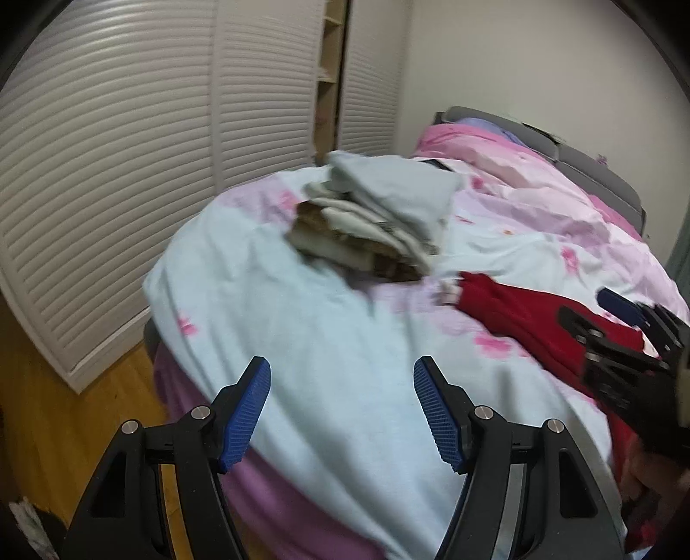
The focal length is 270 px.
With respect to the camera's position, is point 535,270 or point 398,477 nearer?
point 398,477

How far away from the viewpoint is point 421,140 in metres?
1.150

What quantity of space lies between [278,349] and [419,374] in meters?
0.155

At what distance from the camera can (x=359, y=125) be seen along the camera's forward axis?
1605mm

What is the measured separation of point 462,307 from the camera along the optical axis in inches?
10.69

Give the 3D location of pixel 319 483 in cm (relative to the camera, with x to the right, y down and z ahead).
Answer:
(-1.6, 14.2, 16.0)

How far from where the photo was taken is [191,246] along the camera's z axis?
319 millimetres

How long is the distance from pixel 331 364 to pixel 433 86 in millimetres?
2457

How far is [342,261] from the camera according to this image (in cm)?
35.3

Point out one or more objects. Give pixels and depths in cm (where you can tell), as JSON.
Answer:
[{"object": "bed", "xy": [301, 344], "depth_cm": 22.9}, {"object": "narrow open shelf", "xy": [329, 64], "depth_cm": 117.5}, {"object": "grey headboard", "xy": [594, 168]}, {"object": "red garment", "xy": [530, 321], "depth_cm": 26.9}]

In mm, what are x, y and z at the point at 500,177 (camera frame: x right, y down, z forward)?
(466, -338, 621)

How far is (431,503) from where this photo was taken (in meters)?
0.137

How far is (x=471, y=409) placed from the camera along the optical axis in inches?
2.94

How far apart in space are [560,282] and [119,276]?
3.897 feet

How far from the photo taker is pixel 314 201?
0.310 meters

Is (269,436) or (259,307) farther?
(259,307)

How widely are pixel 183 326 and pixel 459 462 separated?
0.985 feet

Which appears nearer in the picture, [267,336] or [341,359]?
[341,359]
